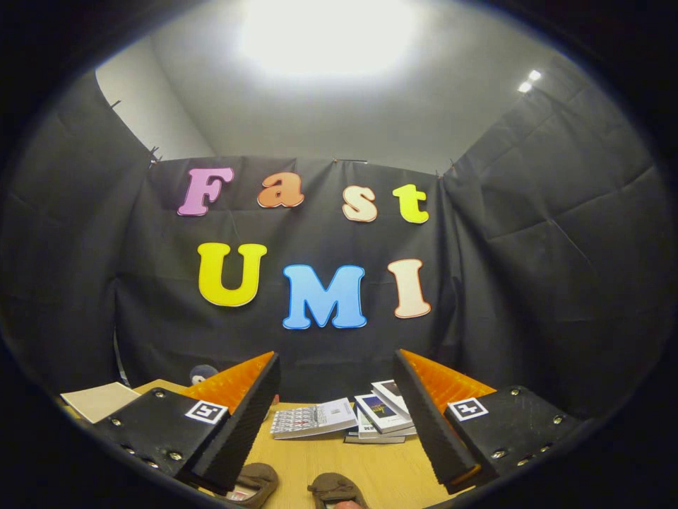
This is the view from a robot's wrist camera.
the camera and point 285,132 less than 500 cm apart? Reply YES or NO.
YES.
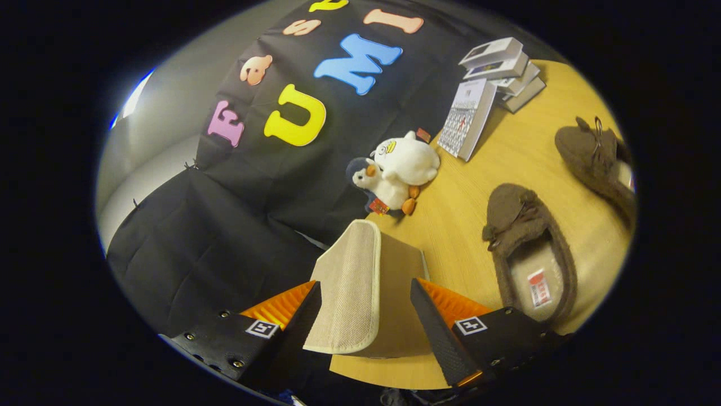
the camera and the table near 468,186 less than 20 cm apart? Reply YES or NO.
NO.
